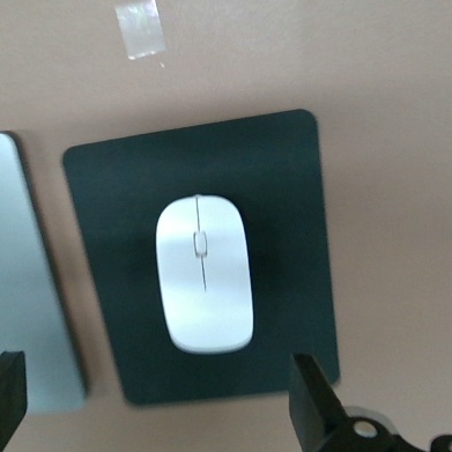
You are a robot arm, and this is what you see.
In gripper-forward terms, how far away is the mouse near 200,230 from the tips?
It's 12.3 centimeters.

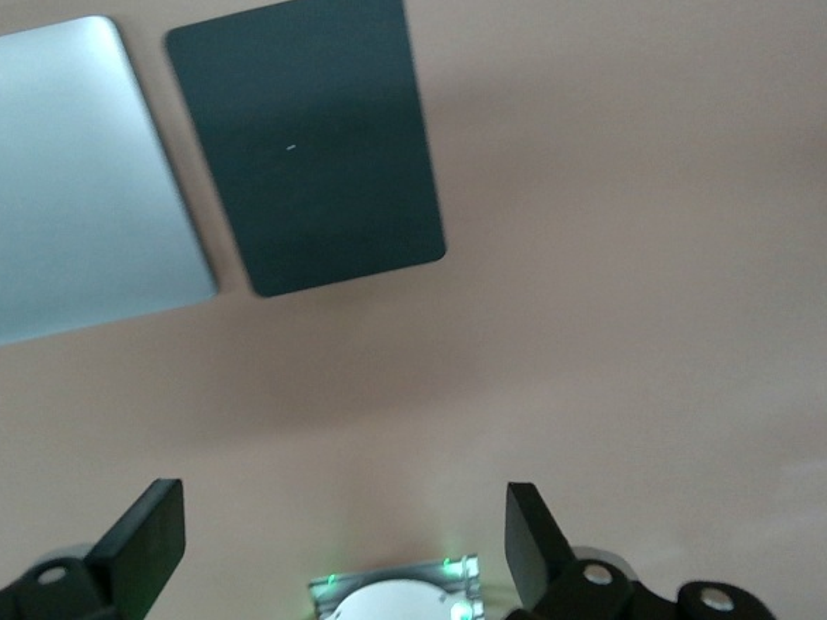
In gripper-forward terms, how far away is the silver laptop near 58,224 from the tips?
It's 24.7 centimeters.

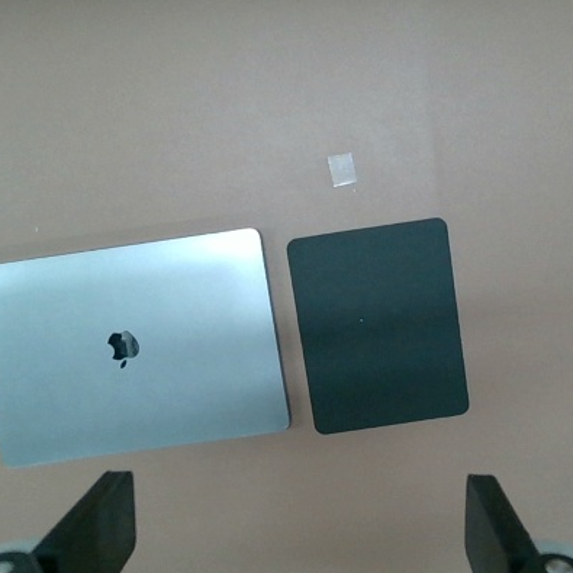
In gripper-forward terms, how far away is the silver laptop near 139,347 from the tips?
It's 40.3 centimeters.

